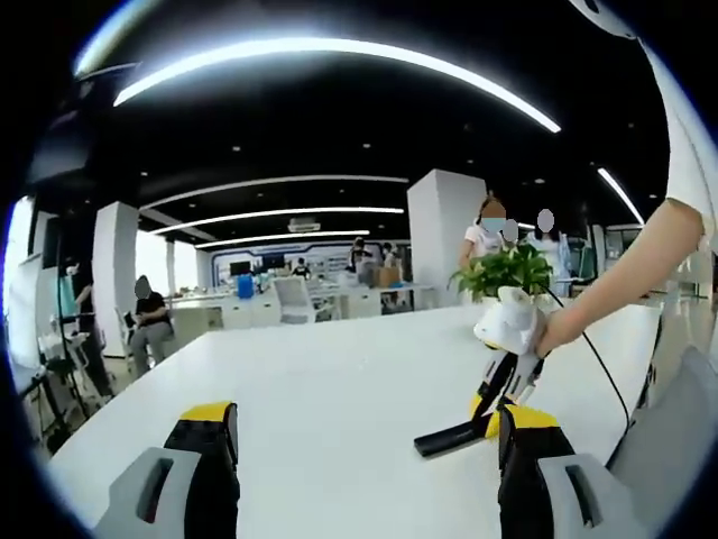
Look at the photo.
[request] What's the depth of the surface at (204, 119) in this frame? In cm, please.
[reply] 144.6cm
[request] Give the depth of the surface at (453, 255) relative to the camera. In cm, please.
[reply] 315.0cm
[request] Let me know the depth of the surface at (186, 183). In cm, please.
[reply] 252.9cm
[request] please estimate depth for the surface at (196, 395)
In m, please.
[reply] 0.384m
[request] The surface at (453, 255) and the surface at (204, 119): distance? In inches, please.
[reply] 137.8in
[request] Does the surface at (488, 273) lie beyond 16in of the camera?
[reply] yes
